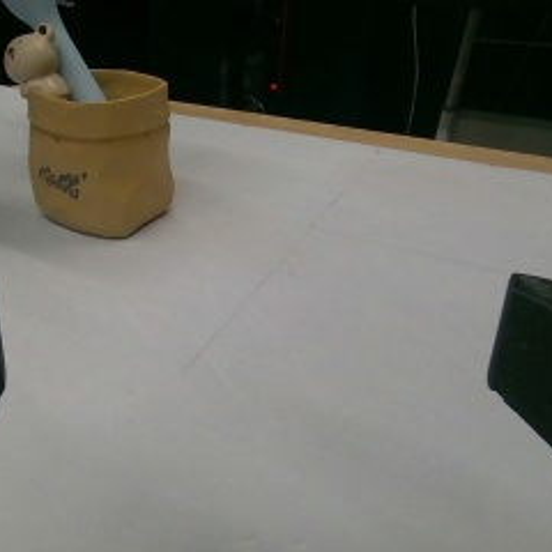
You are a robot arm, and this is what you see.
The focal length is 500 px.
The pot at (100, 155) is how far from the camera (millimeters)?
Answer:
The distance between the lens and the pot at (100, 155) is 255 mm.
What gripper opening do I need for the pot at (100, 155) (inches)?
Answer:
The span of the pot at (100, 155) from edge to edge is 3 in.
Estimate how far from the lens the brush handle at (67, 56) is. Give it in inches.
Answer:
The brush handle at (67, 56) lies at roughly 10 in from the camera.
